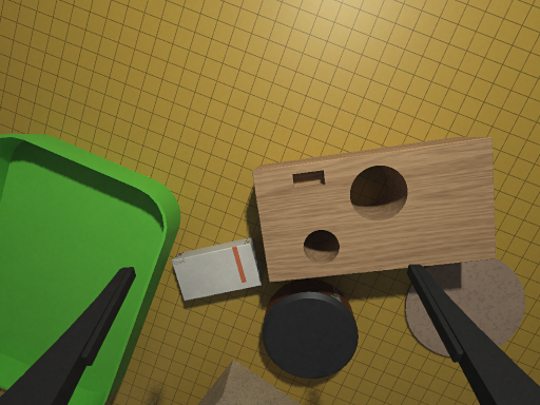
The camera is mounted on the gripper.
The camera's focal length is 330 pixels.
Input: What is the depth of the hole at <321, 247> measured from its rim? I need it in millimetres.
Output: 48 mm
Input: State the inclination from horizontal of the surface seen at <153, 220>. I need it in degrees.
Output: 0°
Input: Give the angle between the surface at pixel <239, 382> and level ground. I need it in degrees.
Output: 90°
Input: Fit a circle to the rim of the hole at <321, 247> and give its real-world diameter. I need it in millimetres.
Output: 27 mm
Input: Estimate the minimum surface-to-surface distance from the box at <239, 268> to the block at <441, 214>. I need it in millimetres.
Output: 15 mm
